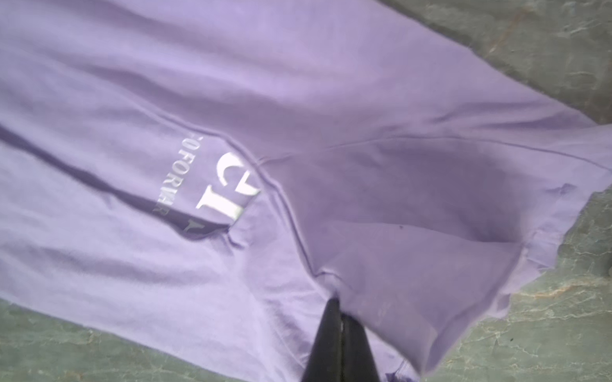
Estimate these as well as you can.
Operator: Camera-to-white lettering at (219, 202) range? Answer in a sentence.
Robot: In camera coordinates, the white lettering at (219, 202) has a depth of 184 millimeters.
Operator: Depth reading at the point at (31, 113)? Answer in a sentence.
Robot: The depth of the point at (31, 113) is 167 millimeters.
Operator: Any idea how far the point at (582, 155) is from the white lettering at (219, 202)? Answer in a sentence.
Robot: The white lettering at (219, 202) lies at a distance from the point at (582, 155) of about 229 millimeters.
